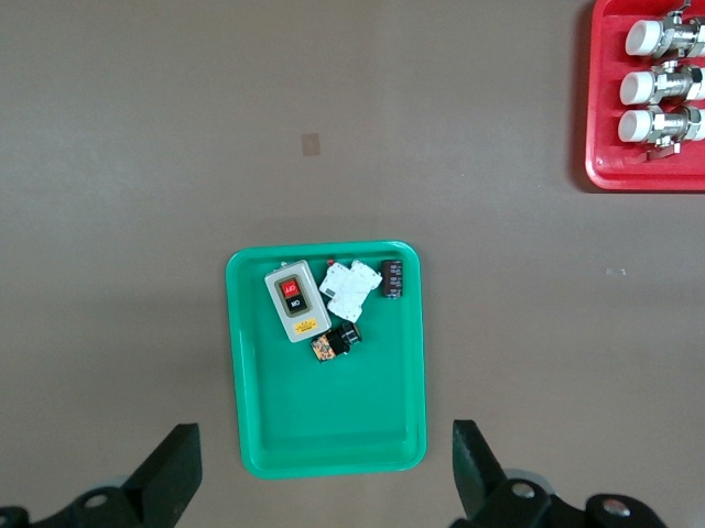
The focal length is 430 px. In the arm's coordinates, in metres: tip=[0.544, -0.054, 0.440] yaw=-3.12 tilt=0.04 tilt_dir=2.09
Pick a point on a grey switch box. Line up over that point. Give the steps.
Grey switch box: at (294, 300)
Where the gripper would land: (342, 277)
Error right in the picture ≈ -0.063 m
Error up in the picture ≈ -0.027 m
Picture right, in the arm's axes = (cos(yaw), sin(yaw)) = (cos(-3.12), sin(-3.12)) = (-1.000, -0.022)
Picture up, in the arm's axes = (-sin(yaw), cos(yaw)) = (0.022, -1.000)
Move = error right * picture right + error up * picture up = -0.063 * (-1.000, -0.022) + (-0.027) * (0.022, -1.000) = (0.062, 0.028) m
New position = tip + move = (0.544, -0.054) + (0.062, 0.028) = (0.606, -0.026) m
Length of the move = sqrt(0.062^2 + 0.028^2) = 0.068 m
Lined up to begin with (within 0.02 m)? 0.068 >= 0.02, so no
